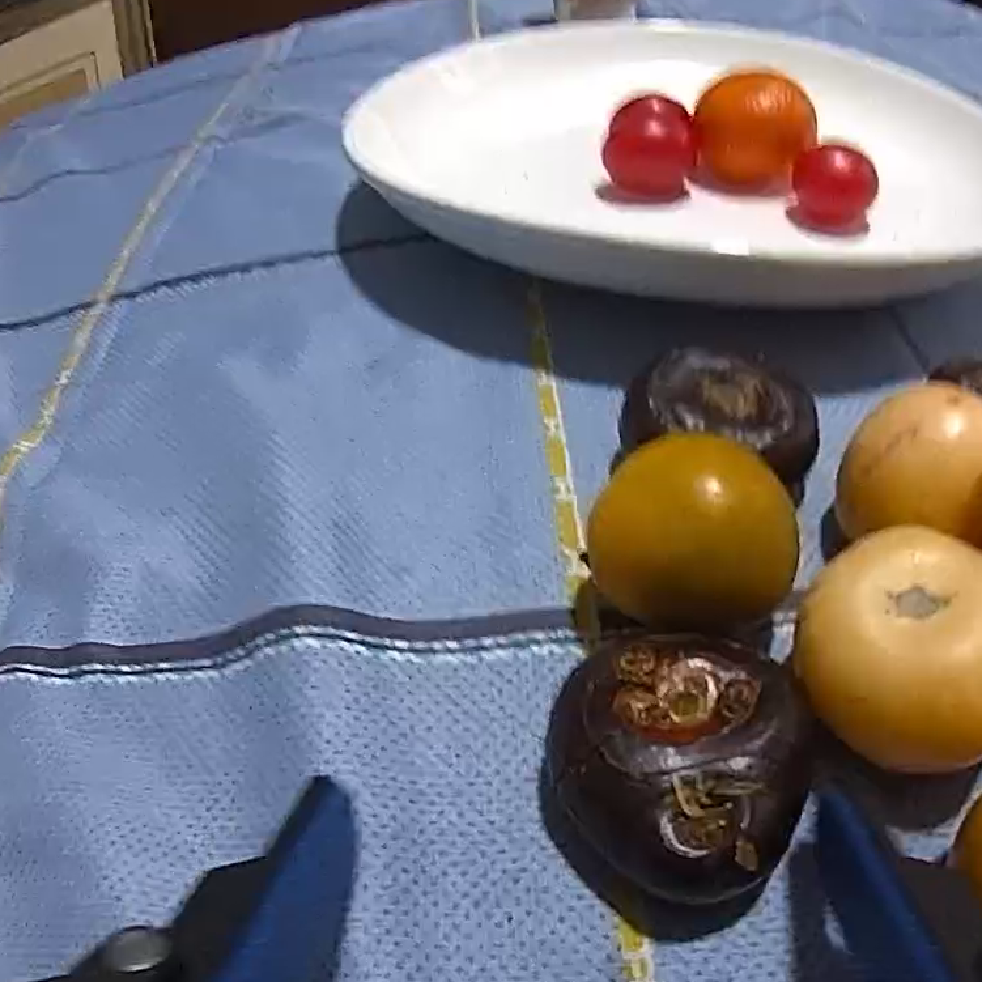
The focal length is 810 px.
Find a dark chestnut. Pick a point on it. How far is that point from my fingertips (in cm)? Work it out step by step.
Where the fingertips would meet: at (579, 798), depth ≈ 13.1 cm
Dark chestnut: at (683, 744), depth ≈ 11.5 cm
Forward = object depth - fingertip depth = 11.5 - 13.1 = -1.6 cm
Right of the fingertips ≈ 1.5 cm
Down from the fingertips ≈ -1.2 cm
Distance = √(forward² + right² + down²) = √((-1.6)² + 1.5² + (-1.2)²) = 2.5 cm
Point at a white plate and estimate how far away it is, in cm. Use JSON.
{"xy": [479, 143], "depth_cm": 27.7}
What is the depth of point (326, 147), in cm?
31.8
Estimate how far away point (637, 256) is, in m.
0.179
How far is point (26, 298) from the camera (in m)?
0.253
